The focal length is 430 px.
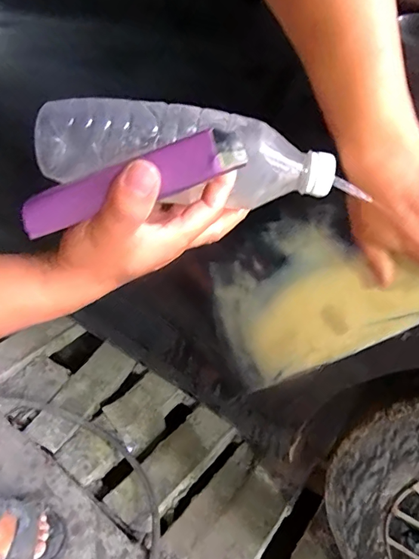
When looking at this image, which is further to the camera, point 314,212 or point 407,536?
point 407,536

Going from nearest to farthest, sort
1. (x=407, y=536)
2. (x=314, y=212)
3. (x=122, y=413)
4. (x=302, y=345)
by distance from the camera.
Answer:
(x=314, y=212) < (x=302, y=345) < (x=407, y=536) < (x=122, y=413)

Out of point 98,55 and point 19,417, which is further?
point 19,417

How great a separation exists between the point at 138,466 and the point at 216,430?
200mm

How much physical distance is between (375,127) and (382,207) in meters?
0.064

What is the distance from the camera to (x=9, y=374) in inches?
44.37

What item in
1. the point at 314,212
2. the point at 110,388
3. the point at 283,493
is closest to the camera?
the point at 314,212

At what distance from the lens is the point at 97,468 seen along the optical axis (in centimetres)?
95.6

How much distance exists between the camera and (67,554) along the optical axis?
0.760 meters

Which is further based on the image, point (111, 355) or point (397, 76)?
point (111, 355)

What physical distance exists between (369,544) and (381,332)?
1.321 ft

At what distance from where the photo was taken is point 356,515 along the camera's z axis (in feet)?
2.052

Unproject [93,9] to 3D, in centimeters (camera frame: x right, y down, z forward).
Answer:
(-14.5, -33.8, 54.1)

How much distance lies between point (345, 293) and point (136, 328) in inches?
15.70

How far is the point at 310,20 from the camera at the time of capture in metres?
0.288

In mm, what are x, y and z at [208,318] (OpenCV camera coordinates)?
(-2, 75, 826)

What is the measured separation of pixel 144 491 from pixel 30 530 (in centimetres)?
23.1

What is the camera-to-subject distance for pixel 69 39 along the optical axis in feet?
1.889

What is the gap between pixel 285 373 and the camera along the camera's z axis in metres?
0.560

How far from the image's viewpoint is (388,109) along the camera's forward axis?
1.014 feet

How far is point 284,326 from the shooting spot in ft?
1.714

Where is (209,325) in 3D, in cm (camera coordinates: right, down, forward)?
(0.1, 8.6, 81.8)

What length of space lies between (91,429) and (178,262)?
1.531ft
